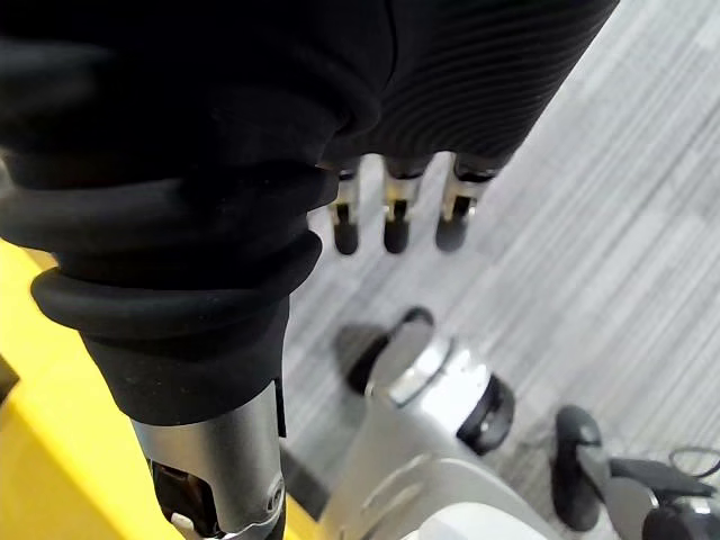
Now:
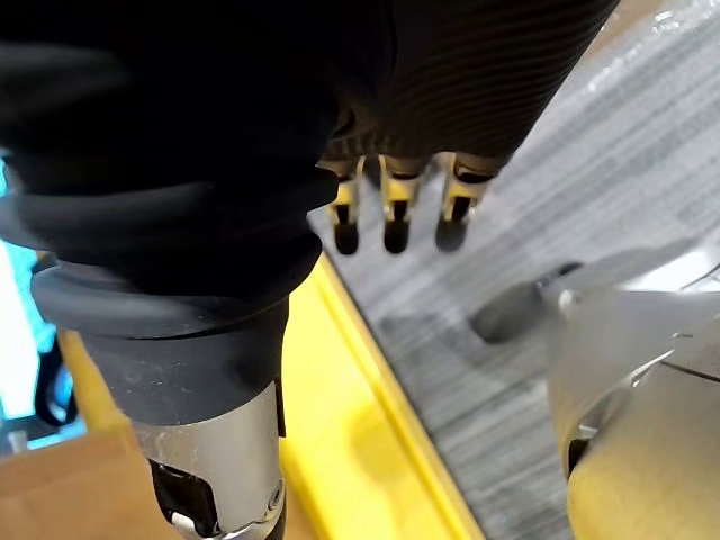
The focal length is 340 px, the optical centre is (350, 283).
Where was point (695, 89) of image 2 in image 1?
hidden
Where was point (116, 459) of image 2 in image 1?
out of view
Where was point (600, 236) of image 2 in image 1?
[426, 280]
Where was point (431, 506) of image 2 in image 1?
out of view
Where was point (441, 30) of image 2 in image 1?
on the gripper
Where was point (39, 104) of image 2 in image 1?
on the gripper
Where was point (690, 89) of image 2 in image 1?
hidden
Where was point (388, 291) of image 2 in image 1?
hidden
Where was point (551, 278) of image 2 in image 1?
[401, 324]
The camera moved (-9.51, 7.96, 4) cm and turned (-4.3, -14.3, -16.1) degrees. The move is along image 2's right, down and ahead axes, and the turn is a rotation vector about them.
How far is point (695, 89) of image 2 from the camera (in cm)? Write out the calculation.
In image 1: hidden, so can't triangulate
Estimated depth ≈ 48.1 cm
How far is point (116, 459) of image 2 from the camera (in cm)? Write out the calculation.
In image 1: out of view, so can't triangulate
Estimated depth ≈ 29.3 cm
